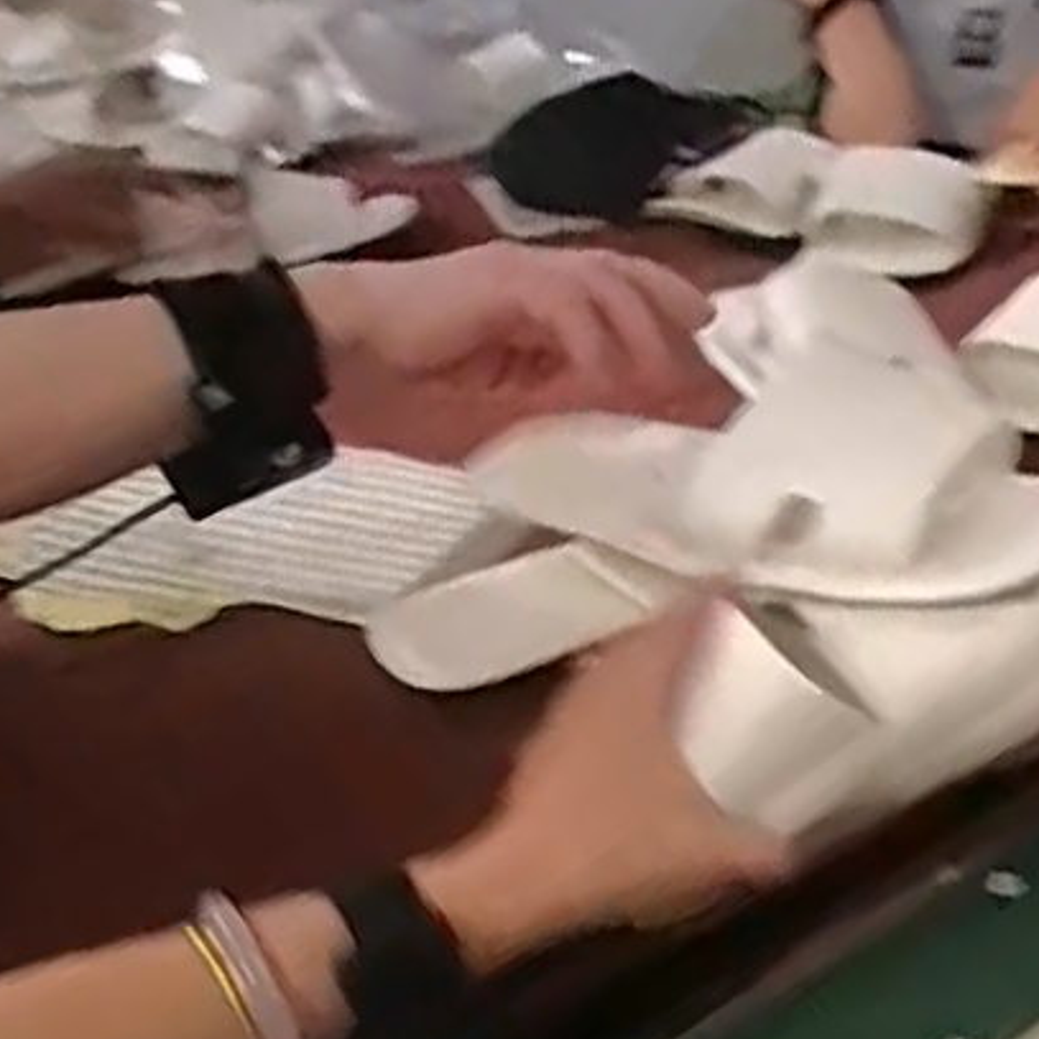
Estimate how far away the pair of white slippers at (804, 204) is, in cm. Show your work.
Opposite edges: (670, 176), (976, 253)
True size ≈ 23.3 cm
Size in pixels = √((976 - 670)² + (253 - 176)²) = 316 px
Focal length ≈ 1480 px
Depth = focal length · true size / size in pixels = 1480 · 23.3 / 316 = 109.1 cm
